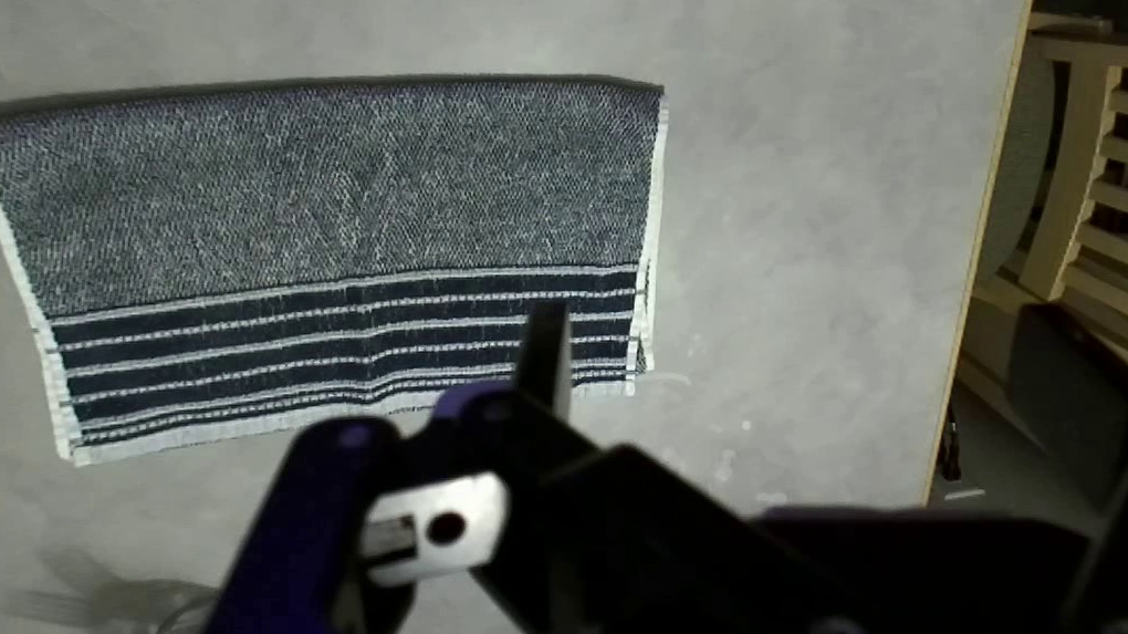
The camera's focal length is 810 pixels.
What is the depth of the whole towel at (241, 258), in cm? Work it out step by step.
Physical span ~ 41.6 cm
Endpoints: (17, 287), (658, 206)
Apparent span = sqrt((658 - 17)**2 + (287 - 206)**2) = 646 px
Depth = focal length * physical span / apparent span = 810 * 41.6 / 646 = 52.2 cm
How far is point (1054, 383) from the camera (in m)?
0.144
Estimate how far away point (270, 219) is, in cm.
52.8
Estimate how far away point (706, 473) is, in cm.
72.3
